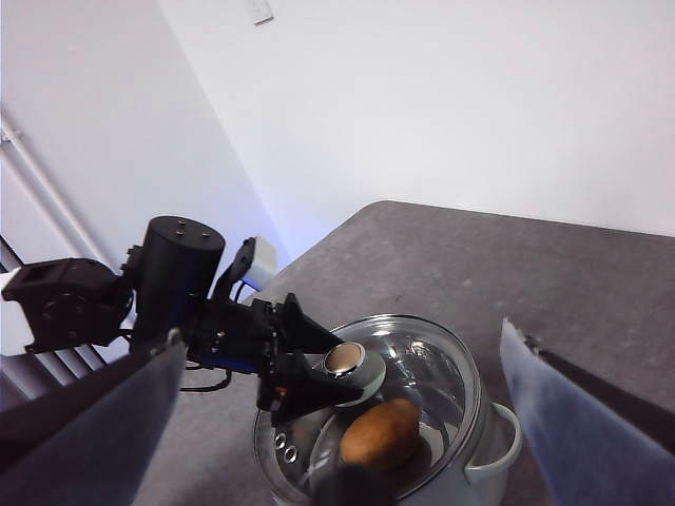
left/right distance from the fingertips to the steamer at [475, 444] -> Something like 10.9 cm right.
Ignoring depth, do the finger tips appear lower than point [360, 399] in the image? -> No.
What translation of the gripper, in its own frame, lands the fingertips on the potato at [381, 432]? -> Shift 3.7 cm right, 27.4 cm down and 26.9 cm forward.
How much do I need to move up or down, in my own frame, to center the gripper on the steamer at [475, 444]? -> It's 22.3 cm down.
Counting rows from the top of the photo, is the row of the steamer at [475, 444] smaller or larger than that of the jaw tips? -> The row number is larger for the steamer at [475, 444].
